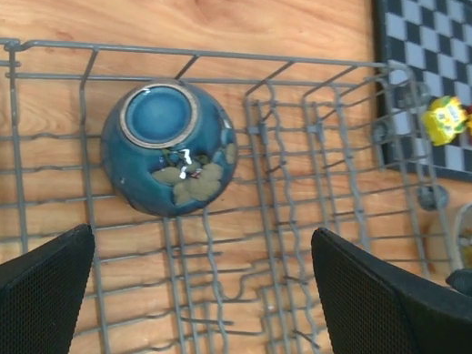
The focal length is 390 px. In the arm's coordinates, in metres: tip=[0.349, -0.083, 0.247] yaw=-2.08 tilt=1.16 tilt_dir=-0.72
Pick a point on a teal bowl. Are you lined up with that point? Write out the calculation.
Teal bowl: at (167, 147)
Where the gripper would land if lowered straight down: (94, 257)
Gap right in the image ~ 0.030 m
Gap up in the image ~ 0.076 m
Image right, in the arm's axes = (cos(yaw), sin(yaw)) = (cos(-2.08), sin(-2.08)) = (-0.487, -0.873)
Image up, in the arm's axes = (-sin(yaw), cos(yaw)) = (0.873, -0.487)
Move = gap right * image right + gap up * image up = 0.030 * (-0.487, -0.873) + 0.076 * (0.873, -0.487) = (0.052, -0.063) m
Target = tip + move = (0.349, -0.083) + (0.052, -0.063) = (0.401, -0.146) m
Distance to move = sqrt(0.052**2 + (-0.063)**2) = 0.082 m
Lined up (within 0.02 m)? 0.082 >= 0.02, so no
